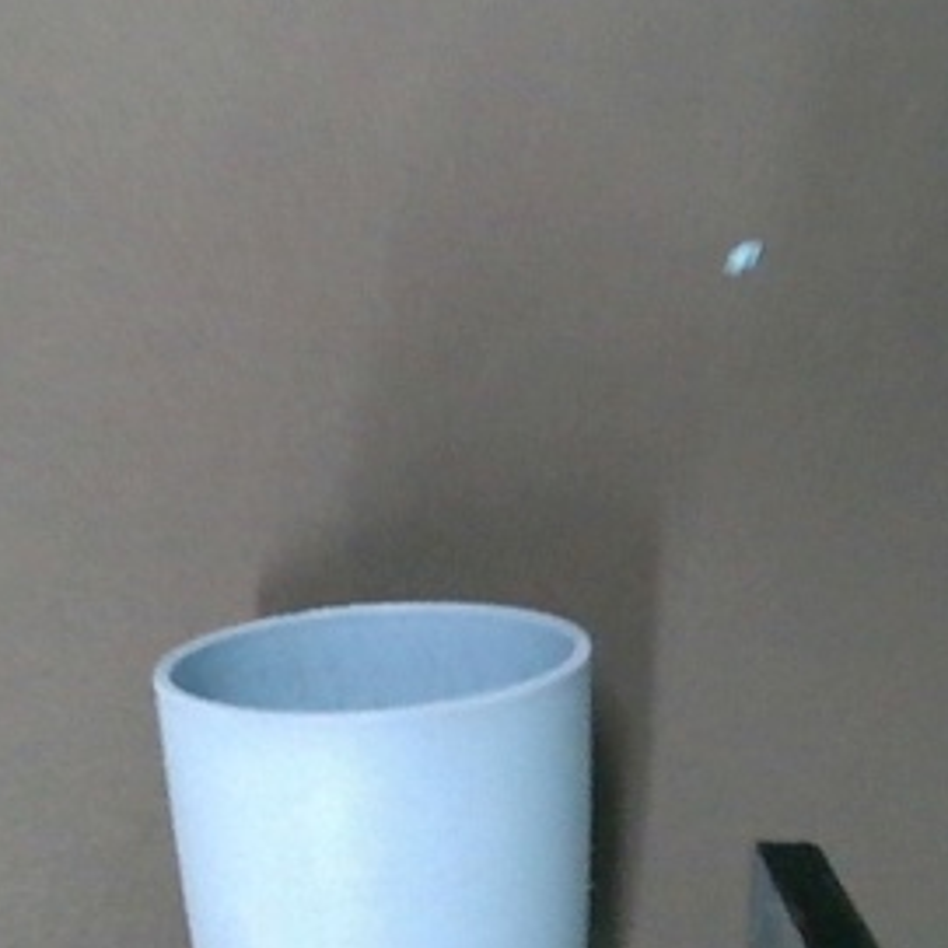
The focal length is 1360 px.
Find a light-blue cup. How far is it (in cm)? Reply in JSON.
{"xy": [379, 767], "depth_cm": 20.4}
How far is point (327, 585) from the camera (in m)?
0.283
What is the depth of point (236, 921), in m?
0.215
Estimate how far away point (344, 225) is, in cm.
28.7
